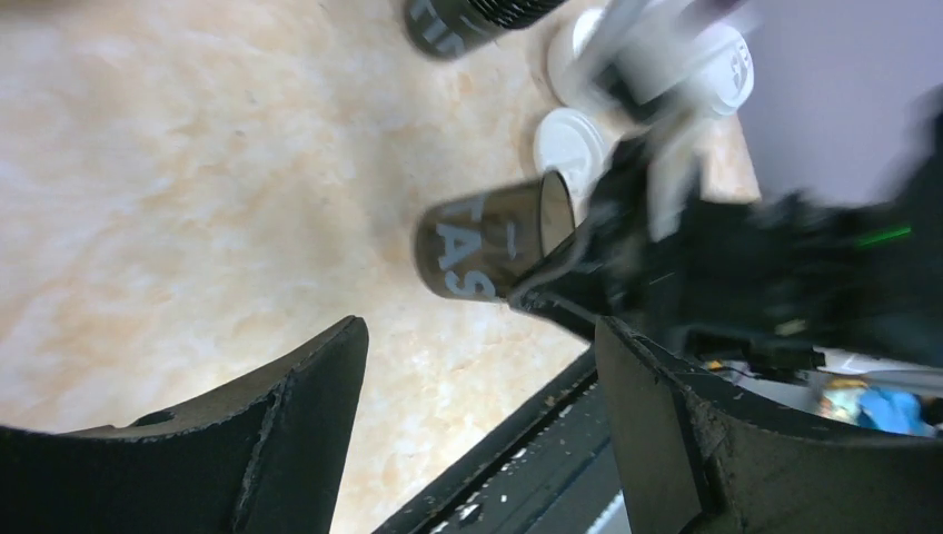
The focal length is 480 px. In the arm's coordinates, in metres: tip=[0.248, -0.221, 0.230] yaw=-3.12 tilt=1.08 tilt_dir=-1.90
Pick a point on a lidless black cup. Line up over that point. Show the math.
Lidless black cup: at (489, 233)
Going straight down, the gripper lands at: (305, 322)
Gap right in the image ≈ 0.074 m
Gap up in the image ≈ 0.053 m
Image right, in the arm's axes = (cos(yaw), sin(yaw)) = (cos(-3.12), sin(-3.12)) = (-1.000, -0.022)
Image up, in the arm's axes = (-sin(yaw), cos(yaw)) = (0.022, -1.000)
Move = gap right · image right + gap up · image up = 0.074 · (-1.000, -0.022) + 0.053 · (0.022, -1.000) = (-0.073, -0.055) m
New position = tip + move = (0.248, -0.221) + (-0.073, -0.055) = (0.175, -0.276) m
Length of the move = √((-0.073)² + (-0.055)²) = 0.091 m
Lined up already (within 0.02 m)? 0.091 ≥ 0.02, so no
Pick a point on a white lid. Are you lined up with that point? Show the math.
White lid: at (571, 147)
Going straight down, the gripper lands at: (305, 322)
Gap right in the image ≈ 0.249 m
Gap up in the image ≈ 0.175 m
Image right, in the arm's axes = (cos(yaw), sin(yaw)) = (cos(-3.12), sin(-3.12)) = (-1.000, -0.022)
Image up, in the arm's axes = (-sin(yaw), cos(yaw)) = (0.022, -1.000)
Move = gap right · image right + gap up · image up = 0.249 · (-1.000, -0.022) + 0.175 · (0.022, -1.000) = (-0.245, -0.180) m
New position = tip + move = (0.248, -0.221) + (-0.245, -0.180) = (0.003, -0.401) m
Length of the move = √((-0.245)² + (-0.180)²) = 0.304 m
Lined up (within 0.02 m)? 0.304 ≥ 0.02, so no
